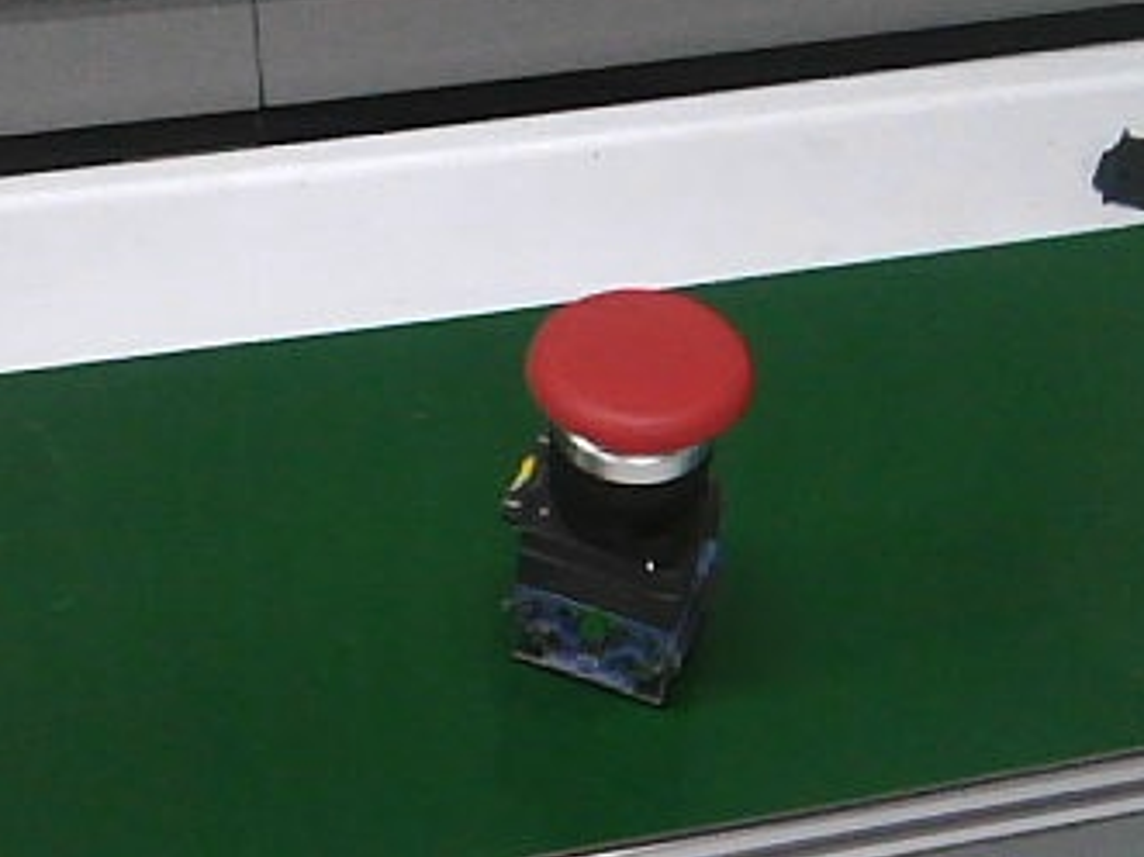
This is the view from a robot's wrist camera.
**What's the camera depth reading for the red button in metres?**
0.283 m.

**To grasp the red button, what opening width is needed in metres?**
0.038 m.

